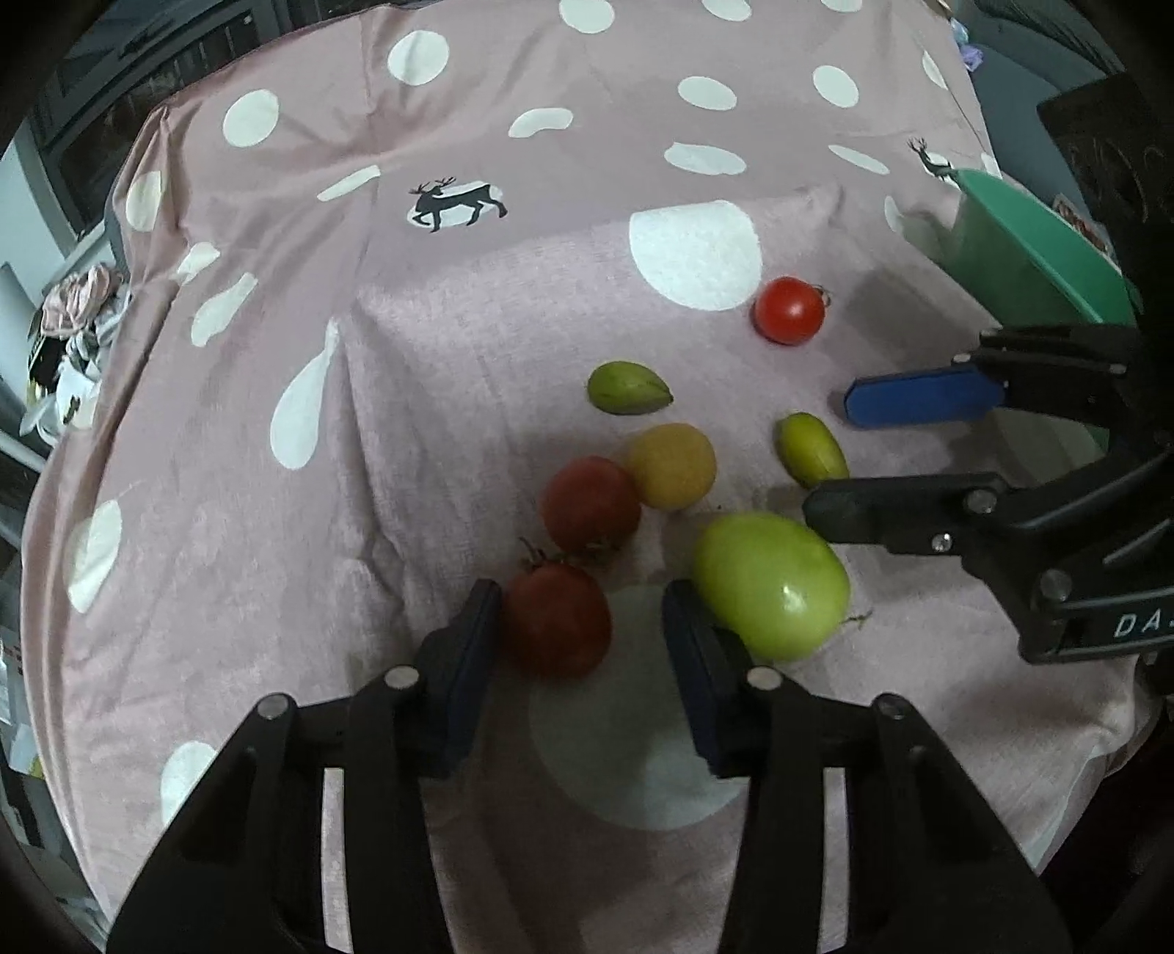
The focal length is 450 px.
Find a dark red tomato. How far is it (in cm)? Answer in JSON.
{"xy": [558, 618], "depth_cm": 10.2}
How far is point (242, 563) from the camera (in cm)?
13.6
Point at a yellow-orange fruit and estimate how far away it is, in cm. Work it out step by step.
Position in the image: (671, 467)
Edges: (652, 427), (694, 505)
Size in pixels = sqrt((694 - 652)**2 + (505 - 427)**2) = 89 px
Actual size ~ 2.6 cm
Depth = focal length * actual size / size in pixels = 450 * 2.6 / 89 = 13.1 cm
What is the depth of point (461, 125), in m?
0.348
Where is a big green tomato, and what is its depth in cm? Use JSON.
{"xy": [770, 585], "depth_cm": 9.5}
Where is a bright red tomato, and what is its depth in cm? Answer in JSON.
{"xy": [788, 310], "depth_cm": 16.1}
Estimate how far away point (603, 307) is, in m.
0.178
